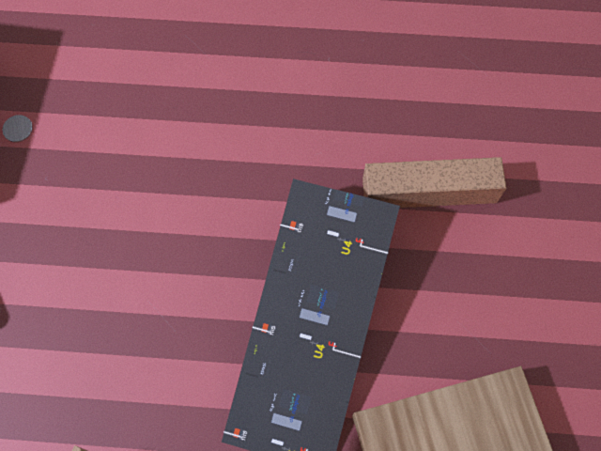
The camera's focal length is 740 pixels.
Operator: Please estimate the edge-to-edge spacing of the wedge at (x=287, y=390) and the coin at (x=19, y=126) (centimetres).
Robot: 20.4
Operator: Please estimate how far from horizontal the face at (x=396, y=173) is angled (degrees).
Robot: 0
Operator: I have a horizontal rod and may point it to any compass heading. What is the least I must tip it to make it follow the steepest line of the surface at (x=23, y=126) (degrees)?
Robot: 0
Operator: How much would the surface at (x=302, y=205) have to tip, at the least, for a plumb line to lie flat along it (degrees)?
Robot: 76
